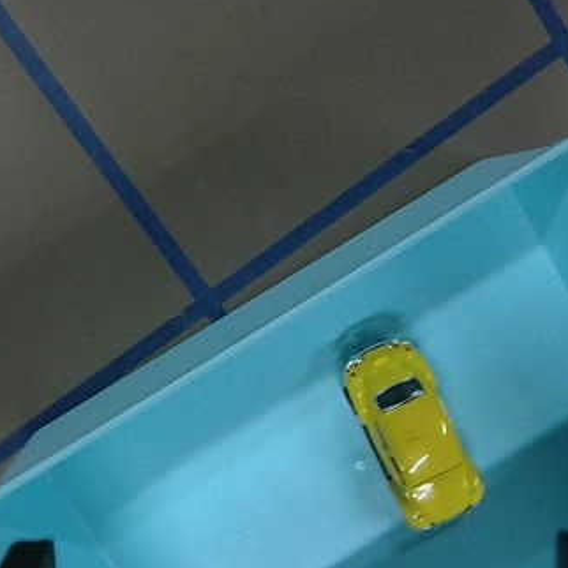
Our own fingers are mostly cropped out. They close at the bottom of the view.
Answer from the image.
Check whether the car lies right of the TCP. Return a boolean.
True
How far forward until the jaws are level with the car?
About 262 mm
